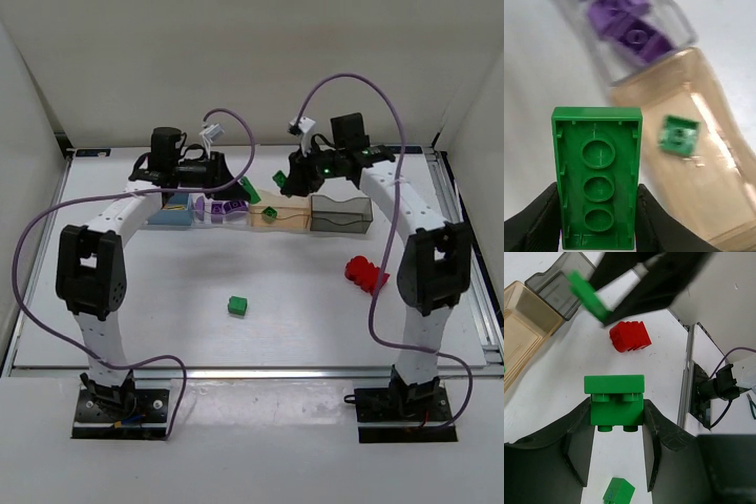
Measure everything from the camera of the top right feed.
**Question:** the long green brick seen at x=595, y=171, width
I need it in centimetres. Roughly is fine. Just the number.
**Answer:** 3

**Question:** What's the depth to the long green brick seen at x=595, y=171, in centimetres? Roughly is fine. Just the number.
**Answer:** 13

